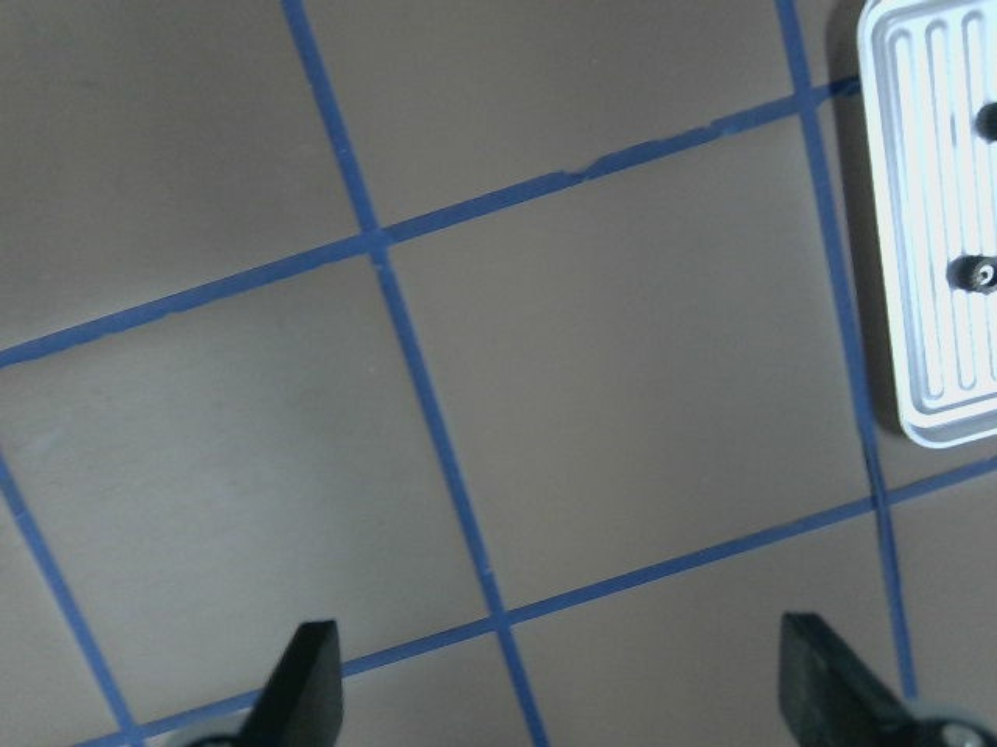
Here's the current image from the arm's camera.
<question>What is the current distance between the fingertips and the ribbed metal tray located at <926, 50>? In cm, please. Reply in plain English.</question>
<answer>That's about 38.3 cm.</answer>
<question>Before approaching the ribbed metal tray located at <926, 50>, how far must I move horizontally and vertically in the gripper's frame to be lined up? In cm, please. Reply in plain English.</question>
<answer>It's 21.3 cm to the right and 20.9 cm up in the gripper's frame.</answer>
